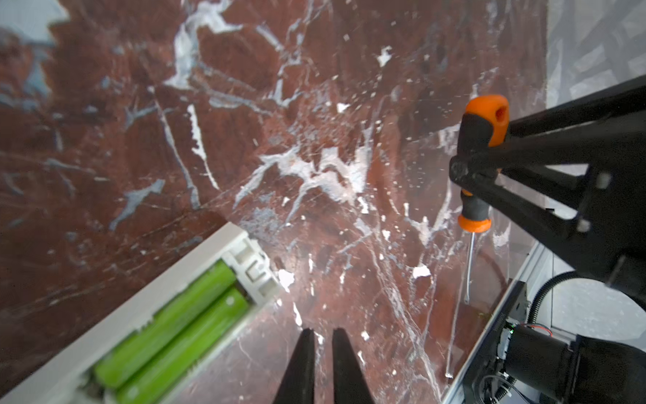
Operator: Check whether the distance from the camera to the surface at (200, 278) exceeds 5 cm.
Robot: yes
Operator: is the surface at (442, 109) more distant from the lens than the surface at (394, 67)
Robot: yes
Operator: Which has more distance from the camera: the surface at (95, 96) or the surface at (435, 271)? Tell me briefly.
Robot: The surface at (435, 271), by depth.
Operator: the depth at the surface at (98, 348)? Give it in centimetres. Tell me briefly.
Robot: 6.9 cm.
